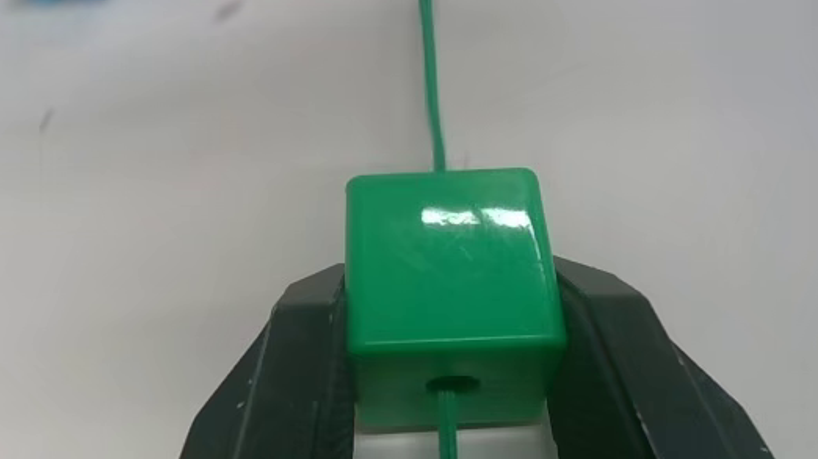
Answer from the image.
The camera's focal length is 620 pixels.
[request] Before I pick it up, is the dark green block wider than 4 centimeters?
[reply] no
